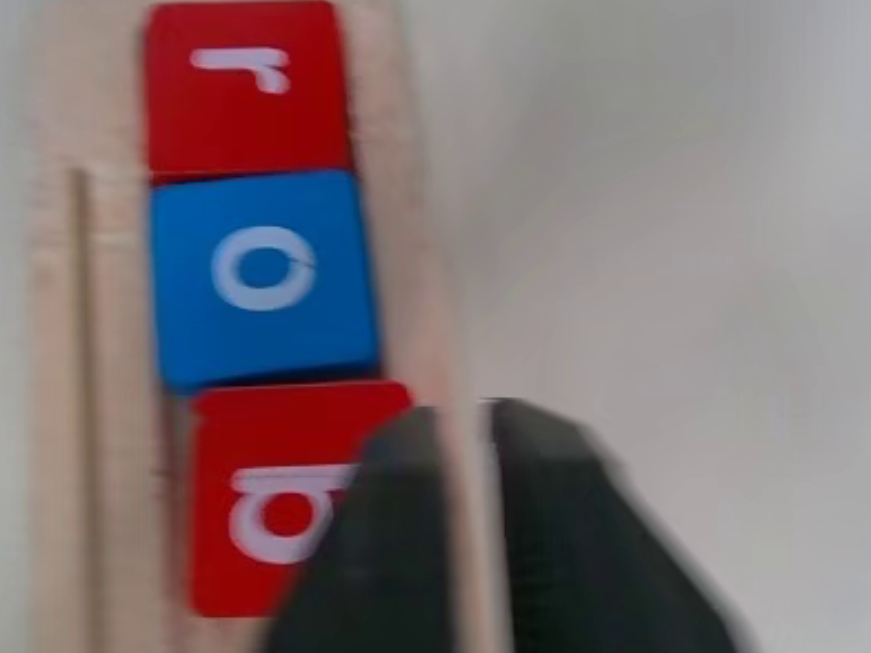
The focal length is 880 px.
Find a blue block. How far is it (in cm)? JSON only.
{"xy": [263, 287], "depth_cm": 12.6}
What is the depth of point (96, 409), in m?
0.127
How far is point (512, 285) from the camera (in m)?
0.138
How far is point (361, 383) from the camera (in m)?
0.119
